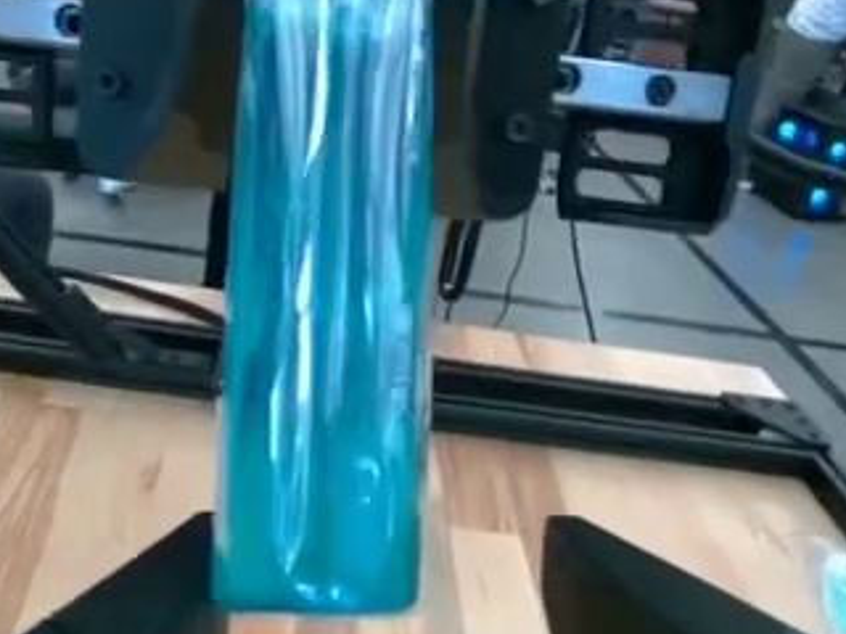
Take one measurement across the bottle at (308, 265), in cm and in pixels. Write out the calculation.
True span ≈ 1.9 cm
Edges: (231, 262), (427, 271)
Apparent span = √((427 − 231)² + (271 − 262)²) = 196 px
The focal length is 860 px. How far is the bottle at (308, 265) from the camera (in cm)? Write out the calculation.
Distance from the camera = focal length × true span ÷ apparent span = 860 × 1.9 ÷ 196 = 8.3 cm
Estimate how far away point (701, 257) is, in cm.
369.4
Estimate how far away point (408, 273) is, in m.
0.083
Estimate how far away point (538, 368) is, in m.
0.690
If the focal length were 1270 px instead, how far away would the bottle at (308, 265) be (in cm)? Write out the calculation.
Distance from the camera = focal length × true span ÷ apparent span = 1270 × 1.9 ÷ 196 = 12.3 cm
